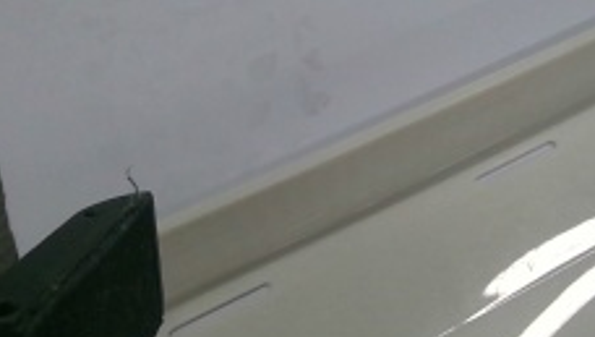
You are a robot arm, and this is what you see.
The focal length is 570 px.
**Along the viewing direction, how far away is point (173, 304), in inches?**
7.4 in.

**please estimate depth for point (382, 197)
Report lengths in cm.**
19.7 cm.

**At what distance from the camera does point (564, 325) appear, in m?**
0.170 m.

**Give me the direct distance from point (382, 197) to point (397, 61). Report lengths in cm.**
6.9 cm.

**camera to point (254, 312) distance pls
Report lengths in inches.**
7.2 in.

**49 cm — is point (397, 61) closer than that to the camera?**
Yes.

